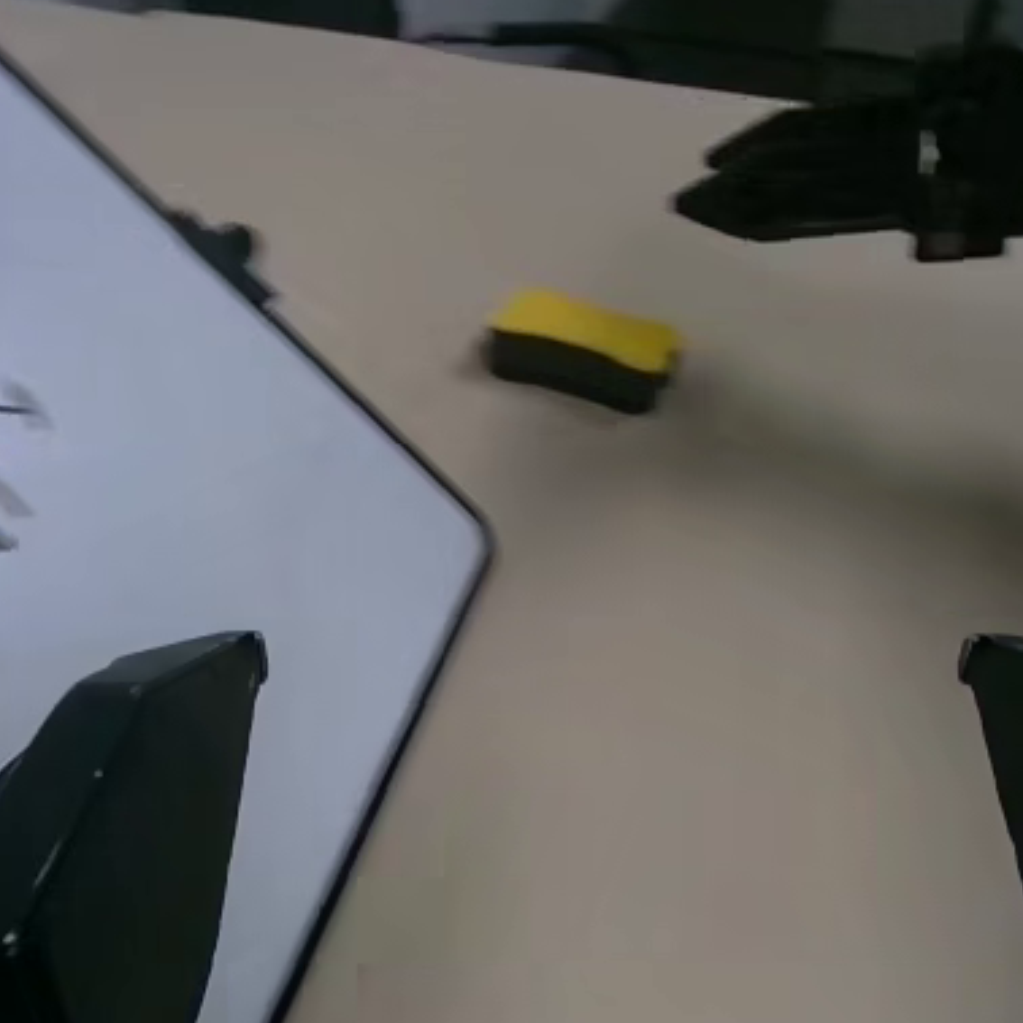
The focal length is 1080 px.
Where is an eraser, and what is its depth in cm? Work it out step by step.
Position in the image: (585, 350)
Edge pixels: (488, 324), (674, 375)
Size in pixels = sqrt((674 - 488)**2 + (375 - 324)**2) = 193 px
Physical size ~ 6.8 cm
Depth = focal length * physical size / size in pixels = 1080 * 6.8 / 193 = 38.1 cm
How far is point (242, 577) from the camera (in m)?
0.24
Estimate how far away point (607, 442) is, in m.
0.37
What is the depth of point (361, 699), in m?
0.25
